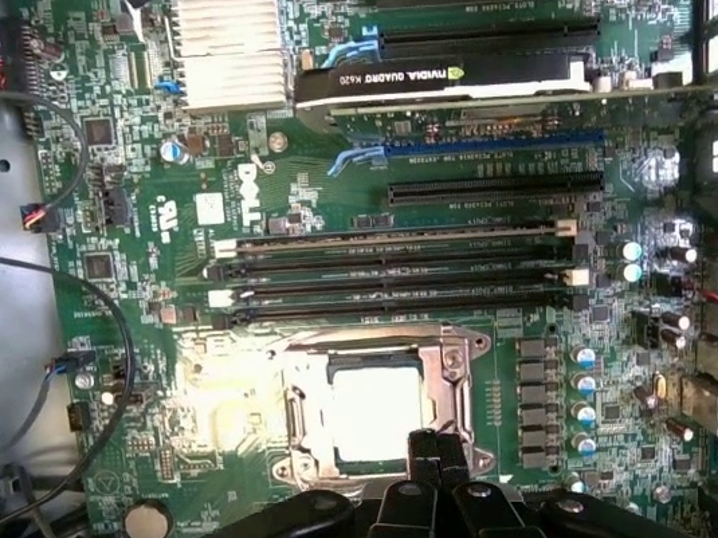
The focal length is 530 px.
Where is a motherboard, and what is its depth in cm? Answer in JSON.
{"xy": [247, 180], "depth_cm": 23.0}
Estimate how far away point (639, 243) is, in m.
0.231
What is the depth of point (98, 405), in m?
0.246
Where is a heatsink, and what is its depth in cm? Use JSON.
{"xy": [228, 52], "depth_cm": 21.5}
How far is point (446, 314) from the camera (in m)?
0.236
